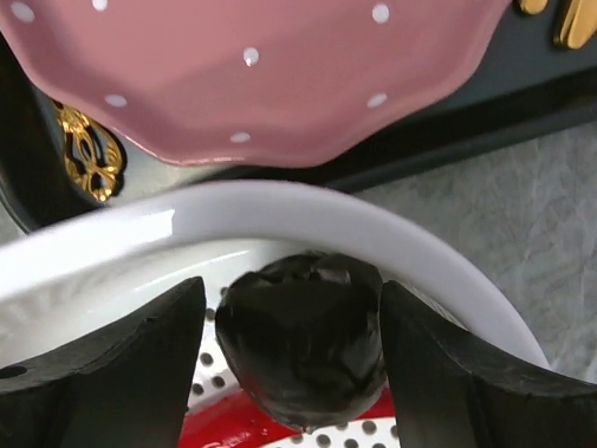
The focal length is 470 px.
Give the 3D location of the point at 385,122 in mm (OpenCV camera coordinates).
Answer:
(29, -33, 154)

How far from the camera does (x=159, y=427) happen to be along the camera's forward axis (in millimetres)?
106

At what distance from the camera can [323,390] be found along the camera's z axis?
13.2cm

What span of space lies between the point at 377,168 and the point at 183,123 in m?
0.072

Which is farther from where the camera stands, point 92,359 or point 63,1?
point 63,1

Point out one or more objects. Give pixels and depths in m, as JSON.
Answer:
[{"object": "pink dotted plate", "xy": [261, 47], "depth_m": 0.165}]

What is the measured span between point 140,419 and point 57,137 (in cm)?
13.8

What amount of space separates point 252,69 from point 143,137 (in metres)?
0.045

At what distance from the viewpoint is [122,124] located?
16.3 cm

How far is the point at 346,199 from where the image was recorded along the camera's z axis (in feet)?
0.318

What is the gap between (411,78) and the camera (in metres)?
0.155

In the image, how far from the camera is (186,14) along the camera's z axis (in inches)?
6.51

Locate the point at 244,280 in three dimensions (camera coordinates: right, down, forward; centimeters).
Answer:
(-1.6, 1.7, 14.0)

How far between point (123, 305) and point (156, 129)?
0.263ft

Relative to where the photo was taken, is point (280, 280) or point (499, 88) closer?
point (280, 280)

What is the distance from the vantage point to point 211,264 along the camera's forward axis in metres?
0.191

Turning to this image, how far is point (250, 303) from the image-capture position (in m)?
0.134

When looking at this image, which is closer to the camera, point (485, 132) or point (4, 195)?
point (485, 132)
